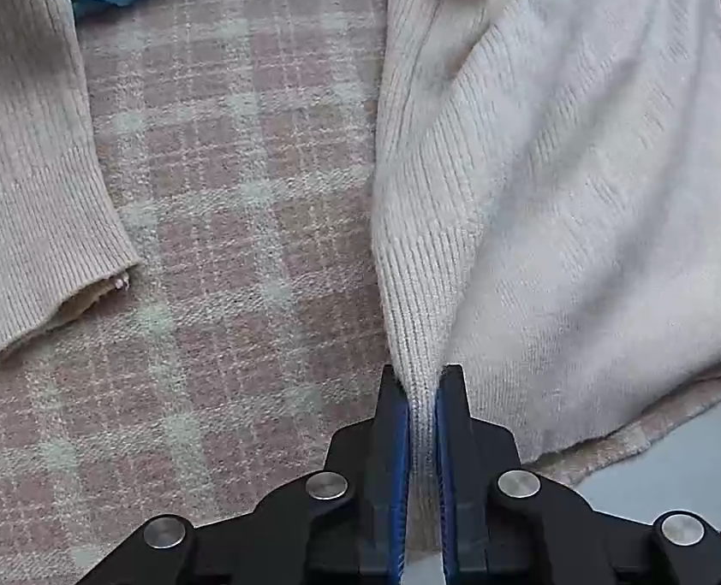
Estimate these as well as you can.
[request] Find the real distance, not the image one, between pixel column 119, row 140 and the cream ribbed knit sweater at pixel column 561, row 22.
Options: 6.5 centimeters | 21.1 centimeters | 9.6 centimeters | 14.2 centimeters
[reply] 21.1 centimeters
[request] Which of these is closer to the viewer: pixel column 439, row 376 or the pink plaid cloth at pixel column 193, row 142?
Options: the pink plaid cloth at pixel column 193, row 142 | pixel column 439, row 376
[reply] pixel column 439, row 376
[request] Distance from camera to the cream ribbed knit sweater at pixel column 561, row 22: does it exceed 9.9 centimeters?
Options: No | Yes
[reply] Yes
